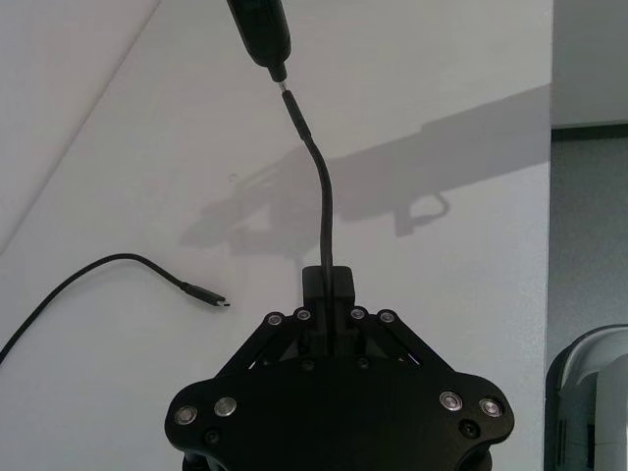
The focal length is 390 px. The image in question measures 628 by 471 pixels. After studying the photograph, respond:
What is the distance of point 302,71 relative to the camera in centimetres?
41.5

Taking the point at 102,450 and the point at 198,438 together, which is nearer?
the point at 198,438

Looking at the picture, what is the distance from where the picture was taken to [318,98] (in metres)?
0.380

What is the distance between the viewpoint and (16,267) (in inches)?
13.06

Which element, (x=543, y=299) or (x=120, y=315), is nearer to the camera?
(x=543, y=299)

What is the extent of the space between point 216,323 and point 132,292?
0.078 meters

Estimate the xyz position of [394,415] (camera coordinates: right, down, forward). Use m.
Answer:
(0.020, 0.044, 0.095)

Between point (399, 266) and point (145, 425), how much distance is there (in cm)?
18.6

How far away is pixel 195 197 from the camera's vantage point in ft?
1.093

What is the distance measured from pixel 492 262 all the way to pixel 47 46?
524mm

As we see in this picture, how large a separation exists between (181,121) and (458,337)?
0.341m

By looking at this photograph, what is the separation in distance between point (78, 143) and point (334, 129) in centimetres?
28.8

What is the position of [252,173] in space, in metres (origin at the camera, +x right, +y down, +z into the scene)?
(-0.053, -0.055, 0.337)

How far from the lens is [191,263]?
0.958ft

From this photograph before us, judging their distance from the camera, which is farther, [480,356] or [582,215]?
[582,215]

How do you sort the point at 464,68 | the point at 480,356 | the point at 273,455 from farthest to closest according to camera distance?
the point at 464,68, the point at 480,356, the point at 273,455

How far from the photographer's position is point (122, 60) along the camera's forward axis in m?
0.547

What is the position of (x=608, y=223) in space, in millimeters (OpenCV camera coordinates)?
(944, -43, 1219)

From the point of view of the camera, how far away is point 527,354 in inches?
8.43

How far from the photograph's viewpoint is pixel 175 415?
0.097 m

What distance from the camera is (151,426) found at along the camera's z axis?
22.8cm

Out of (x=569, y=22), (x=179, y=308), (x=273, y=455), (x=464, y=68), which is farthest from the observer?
(x=569, y=22)

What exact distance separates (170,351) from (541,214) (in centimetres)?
26.7
